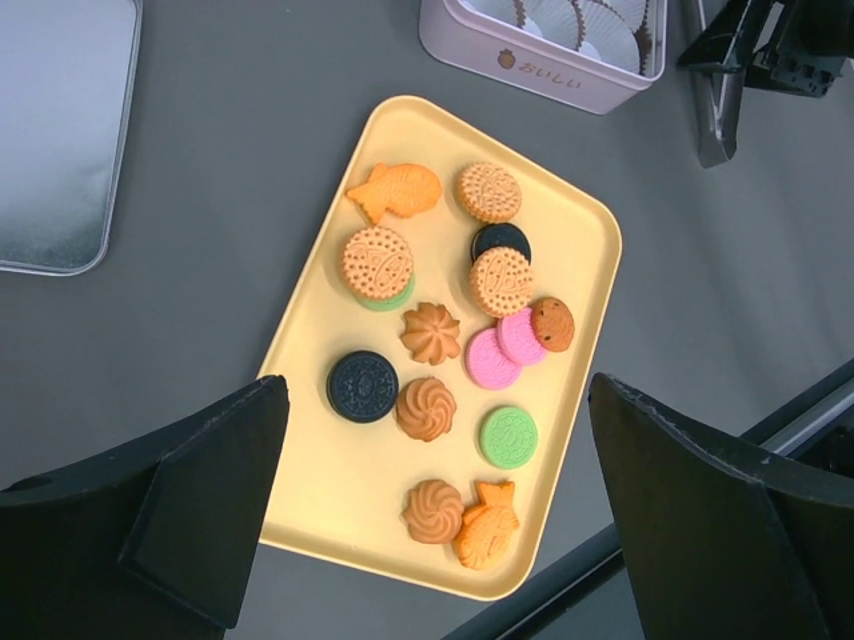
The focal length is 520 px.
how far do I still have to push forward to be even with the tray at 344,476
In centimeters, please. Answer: 5.4 cm more.
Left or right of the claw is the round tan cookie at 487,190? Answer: right
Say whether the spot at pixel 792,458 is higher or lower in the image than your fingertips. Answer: In the image, the spot at pixel 792,458 appears lower than the fingertips.
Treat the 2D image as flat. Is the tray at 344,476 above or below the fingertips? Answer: In the 2D image, the tray at 344,476 is below the fingertips.
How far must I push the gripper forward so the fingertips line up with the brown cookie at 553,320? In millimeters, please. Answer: Approx. 165 mm.
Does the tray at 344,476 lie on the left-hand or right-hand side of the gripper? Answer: Left for the tray at 344,476.
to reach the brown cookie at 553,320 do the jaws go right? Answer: yes
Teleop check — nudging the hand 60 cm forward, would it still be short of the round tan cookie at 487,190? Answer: no
